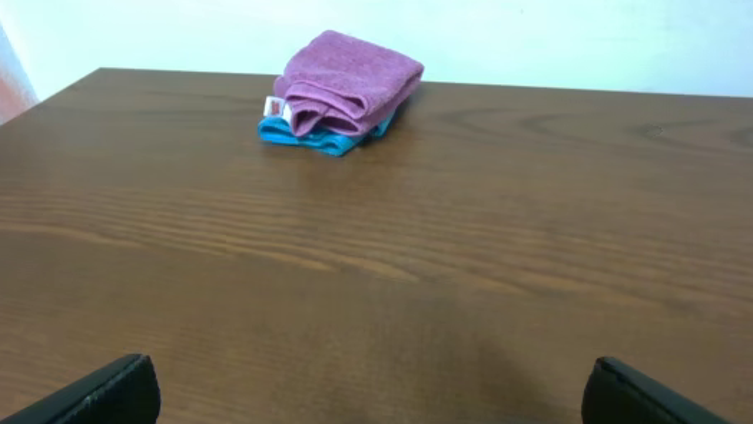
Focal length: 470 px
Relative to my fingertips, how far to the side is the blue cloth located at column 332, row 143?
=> Left by 3.5 centimeters
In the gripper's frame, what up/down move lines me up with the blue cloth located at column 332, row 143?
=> Down by 6.9 centimeters
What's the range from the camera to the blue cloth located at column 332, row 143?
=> Approx. 46.8 centimeters
